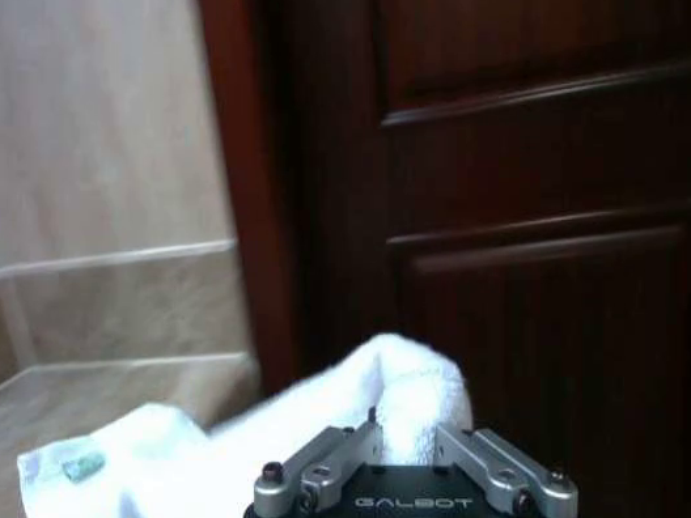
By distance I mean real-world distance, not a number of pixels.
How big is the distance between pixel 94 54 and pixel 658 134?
2.510ft

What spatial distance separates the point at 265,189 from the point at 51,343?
0.418m

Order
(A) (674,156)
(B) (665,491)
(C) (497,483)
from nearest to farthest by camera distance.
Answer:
1. (C) (497,483)
2. (A) (674,156)
3. (B) (665,491)

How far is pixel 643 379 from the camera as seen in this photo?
23.70 inches

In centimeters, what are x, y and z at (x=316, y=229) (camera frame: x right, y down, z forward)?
(-4.6, -3.4, 67.3)

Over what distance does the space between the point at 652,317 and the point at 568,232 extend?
6.11 inches

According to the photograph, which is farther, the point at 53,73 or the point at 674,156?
the point at 53,73

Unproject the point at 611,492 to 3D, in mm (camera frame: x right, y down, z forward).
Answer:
(432, 285, 650)

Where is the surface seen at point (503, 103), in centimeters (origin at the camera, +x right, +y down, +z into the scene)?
(21.8, -16.1, 57.9)

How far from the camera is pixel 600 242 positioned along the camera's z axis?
0.579 meters

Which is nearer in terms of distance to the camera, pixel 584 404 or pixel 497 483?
pixel 497 483

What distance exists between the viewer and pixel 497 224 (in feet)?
2.004

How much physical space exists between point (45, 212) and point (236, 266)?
1.048 ft

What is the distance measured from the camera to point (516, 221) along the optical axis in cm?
60.4

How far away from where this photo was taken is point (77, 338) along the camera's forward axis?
69.5 cm

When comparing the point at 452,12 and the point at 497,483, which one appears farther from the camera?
the point at 452,12

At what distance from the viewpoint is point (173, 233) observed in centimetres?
63.5

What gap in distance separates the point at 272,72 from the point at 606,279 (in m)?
0.517

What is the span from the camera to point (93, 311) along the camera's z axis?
0.679 meters

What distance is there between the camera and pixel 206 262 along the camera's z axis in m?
0.615

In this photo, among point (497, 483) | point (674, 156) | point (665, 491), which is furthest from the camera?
point (665, 491)

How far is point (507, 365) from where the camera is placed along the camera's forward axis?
0.649 m

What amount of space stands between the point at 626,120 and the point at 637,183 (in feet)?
0.219
